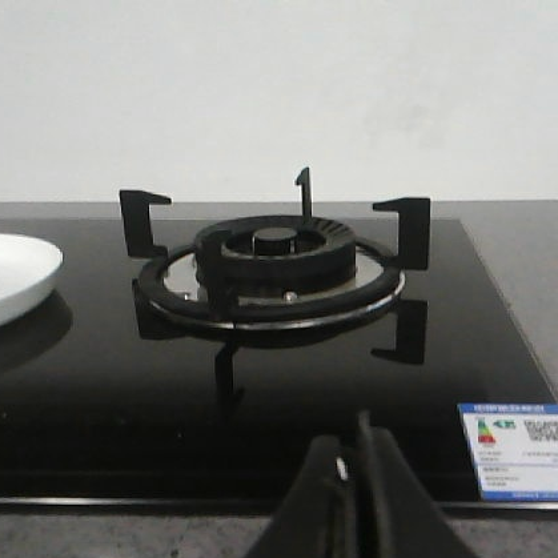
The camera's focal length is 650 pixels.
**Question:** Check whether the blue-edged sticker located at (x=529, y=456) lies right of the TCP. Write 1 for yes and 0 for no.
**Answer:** 1

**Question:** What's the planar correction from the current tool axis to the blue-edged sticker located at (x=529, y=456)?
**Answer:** right: 7.1 centimeters / down: 7.8 centimeters

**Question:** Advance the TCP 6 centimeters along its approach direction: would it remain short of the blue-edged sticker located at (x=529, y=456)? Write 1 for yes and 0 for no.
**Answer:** 1

